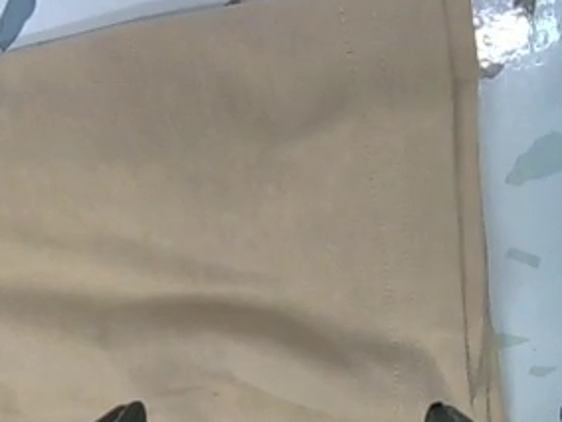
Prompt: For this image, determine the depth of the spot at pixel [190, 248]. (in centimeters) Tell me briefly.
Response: In this image, the depth of the spot at pixel [190, 248] is roughly 22.6 cm.

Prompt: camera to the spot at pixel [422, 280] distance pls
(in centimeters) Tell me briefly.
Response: The camera is separated from the spot at pixel [422, 280] by 22.8 cm.

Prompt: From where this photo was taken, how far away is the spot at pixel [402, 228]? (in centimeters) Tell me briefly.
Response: Along the camera's viewing axis, the spot at pixel [402, 228] is 22.2 cm out.

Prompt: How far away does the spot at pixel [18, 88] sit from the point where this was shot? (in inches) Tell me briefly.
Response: The estimated depth of the spot at pixel [18, 88] from the camera is 8.1 in.

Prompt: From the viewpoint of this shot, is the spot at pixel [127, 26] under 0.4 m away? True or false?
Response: true

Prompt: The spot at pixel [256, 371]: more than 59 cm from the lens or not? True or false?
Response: false

